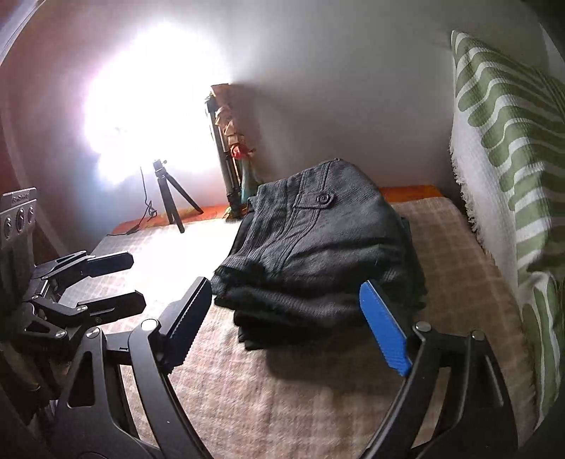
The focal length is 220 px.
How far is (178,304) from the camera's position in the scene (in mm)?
85

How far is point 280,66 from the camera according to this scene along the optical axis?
365mm

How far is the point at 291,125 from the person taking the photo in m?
0.446

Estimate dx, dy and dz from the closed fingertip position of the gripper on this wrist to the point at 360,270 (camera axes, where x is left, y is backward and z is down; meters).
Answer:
(-0.069, -0.055, 0.005)

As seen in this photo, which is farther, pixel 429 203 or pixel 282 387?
pixel 429 203

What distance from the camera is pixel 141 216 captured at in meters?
0.689

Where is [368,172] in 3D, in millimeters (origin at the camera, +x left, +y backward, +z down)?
(-205, -485, -126)

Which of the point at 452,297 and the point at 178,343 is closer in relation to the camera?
the point at 178,343

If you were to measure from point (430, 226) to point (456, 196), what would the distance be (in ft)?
0.767

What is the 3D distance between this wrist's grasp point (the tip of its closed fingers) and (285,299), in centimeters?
8.1

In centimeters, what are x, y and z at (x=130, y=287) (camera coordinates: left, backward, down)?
(36.0, -39.6, 14.7)

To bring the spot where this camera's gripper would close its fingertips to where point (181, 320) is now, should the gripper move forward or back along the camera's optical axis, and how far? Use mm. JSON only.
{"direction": "back", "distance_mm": 53}

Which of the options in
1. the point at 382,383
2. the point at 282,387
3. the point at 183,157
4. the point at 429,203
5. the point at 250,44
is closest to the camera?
the point at 382,383

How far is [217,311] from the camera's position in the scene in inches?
12.46

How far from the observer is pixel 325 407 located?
0.576ft

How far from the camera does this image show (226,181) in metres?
0.473

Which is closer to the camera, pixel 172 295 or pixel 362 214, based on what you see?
pixel 362 214

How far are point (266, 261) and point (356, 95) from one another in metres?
0.388

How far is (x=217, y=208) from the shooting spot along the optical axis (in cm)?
59.7

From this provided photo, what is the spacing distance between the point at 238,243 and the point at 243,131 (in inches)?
12.04

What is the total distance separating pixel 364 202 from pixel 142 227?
69.3 cm

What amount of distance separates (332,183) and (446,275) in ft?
0.776

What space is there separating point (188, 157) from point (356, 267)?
512 millimetres

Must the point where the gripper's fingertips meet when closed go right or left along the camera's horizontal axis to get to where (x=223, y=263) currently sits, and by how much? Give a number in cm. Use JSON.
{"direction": "left", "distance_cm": 6.9}

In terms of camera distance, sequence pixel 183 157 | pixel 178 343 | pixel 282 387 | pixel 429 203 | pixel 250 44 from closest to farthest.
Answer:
pixel 178 343 < pixel 282 387 < pixel 250 44 < pixel 429 203 < pixel 183 157

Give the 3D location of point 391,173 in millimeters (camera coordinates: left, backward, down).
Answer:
(-263, -472, -125)

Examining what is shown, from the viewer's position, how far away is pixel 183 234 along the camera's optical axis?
0.524m
